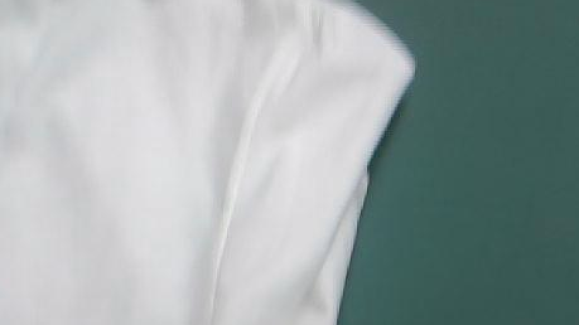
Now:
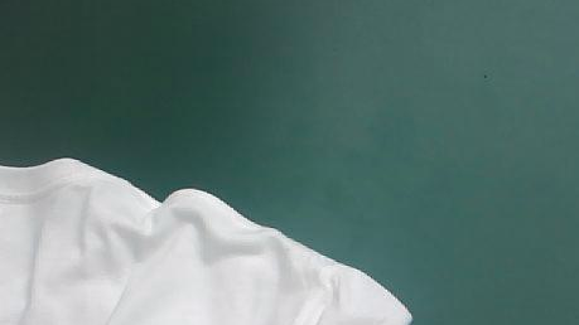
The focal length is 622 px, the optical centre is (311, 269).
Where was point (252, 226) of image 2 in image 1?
out of view
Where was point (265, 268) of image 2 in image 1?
[224, 3]
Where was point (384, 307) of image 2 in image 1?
[380, 50]
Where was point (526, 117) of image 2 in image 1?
out of view
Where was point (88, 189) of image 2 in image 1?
out of view
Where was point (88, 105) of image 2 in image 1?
out of view
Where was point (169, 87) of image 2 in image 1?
out of view
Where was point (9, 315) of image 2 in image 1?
out of view
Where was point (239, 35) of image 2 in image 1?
out of view
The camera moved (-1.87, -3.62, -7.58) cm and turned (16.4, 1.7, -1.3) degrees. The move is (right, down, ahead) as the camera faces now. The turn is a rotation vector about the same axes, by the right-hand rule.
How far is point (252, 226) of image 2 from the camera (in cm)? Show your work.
In image 1: out of view, so can't triangulate
Depth by eye ≈ 39.8 cm
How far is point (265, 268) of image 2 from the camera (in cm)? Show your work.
In image 1: (224, 3)
Lens distortion: small
Corrected for the turn = (224, 3) rotated by (-16.4, -1.7, 1.3) degrees = (216, 193)
Shift in y = 193 - 268 = -75 px
Pixels from centre = 193 - 269 = -76 px
Depth = (focal length · move down - pixels from centre · move ahead) / shift = (622 · (-3.62) - (-76) · (-7.58)) / (-75) = (-2251.64 - 576.08) / (-75) = -2827.72 / (-75) = 37.7 cm
